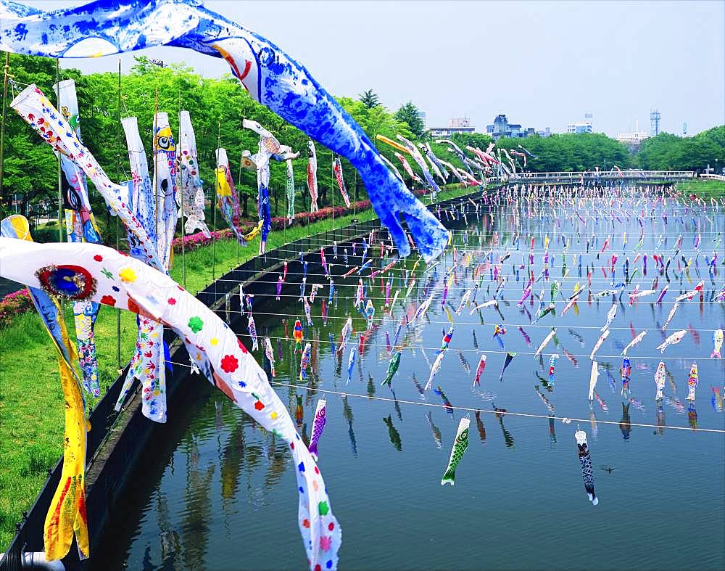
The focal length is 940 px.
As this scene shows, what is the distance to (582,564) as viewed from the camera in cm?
2166

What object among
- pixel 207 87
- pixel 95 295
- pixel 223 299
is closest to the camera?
pixel 95 295

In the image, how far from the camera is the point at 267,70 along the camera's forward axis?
8359mm

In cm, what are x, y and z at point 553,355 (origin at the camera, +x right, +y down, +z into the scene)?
(664, 242, 3269)

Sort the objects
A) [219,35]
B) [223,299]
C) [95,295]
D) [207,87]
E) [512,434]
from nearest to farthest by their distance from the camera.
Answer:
1. [219,35]
2. [95,295]
3. [512,434]
4. [223,299]
5. [207,87]

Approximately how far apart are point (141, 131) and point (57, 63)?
1458 inches

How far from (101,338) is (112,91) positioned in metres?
30.6

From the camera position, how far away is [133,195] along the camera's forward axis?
25.4 meters

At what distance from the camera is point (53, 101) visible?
1742 inches

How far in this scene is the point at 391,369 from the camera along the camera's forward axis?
30891 millimetres

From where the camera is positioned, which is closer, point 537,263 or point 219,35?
point 219,35

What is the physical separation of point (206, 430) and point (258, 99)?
23876mm

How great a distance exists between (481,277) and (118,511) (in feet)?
112

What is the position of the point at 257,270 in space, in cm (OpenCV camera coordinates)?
(-553, -80, 4962)

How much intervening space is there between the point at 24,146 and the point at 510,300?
2545cm

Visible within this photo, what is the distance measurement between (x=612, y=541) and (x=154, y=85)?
48392 mm

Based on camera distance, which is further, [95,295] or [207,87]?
[207,87]

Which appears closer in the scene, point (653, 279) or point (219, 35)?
point (219, 35)

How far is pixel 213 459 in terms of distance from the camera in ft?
92.4

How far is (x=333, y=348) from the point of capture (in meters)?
42.1

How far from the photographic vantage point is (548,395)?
33.9 m

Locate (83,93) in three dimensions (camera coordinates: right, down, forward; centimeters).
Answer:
(-1412, -970, 4747)

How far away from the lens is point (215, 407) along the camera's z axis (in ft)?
110
